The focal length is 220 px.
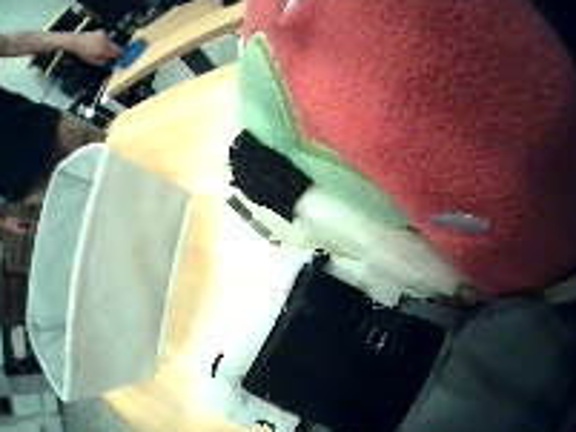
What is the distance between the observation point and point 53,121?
0.43 meters

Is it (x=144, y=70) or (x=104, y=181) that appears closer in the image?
(x=104, y=181)

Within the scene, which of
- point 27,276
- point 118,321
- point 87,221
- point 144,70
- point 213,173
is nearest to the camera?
point 87,221

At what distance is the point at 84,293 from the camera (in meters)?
0.15

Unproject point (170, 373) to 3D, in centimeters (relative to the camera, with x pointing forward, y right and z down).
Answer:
(25.1, -16.9, 25.1)

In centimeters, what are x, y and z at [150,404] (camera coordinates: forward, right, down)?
(23.9, -21.6, 33.8)

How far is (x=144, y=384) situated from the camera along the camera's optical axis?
253 millimetres

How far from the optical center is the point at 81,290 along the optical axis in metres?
0.15

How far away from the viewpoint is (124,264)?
0.21 m

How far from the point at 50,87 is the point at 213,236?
3.18 meters

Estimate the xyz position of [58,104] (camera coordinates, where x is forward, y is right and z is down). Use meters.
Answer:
(1.435, -2.550, -1.476)

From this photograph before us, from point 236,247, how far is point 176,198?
0.12 m

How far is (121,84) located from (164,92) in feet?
0.58

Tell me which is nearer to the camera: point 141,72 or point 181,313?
point 181,313

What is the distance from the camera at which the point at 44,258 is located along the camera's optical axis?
8.63 inches

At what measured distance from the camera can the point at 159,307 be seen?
0.870 ft

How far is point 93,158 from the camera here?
0.22 metres

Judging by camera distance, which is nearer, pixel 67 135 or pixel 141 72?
pixel 141 72

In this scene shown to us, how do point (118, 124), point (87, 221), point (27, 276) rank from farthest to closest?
1. point (27, 276)
2. point (118, 124)
3. point (87, 221)

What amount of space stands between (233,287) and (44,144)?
0.84 m

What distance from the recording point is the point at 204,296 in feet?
0.90

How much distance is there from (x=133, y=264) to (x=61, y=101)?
3.09 meters

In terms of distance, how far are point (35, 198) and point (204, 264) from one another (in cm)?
85.3
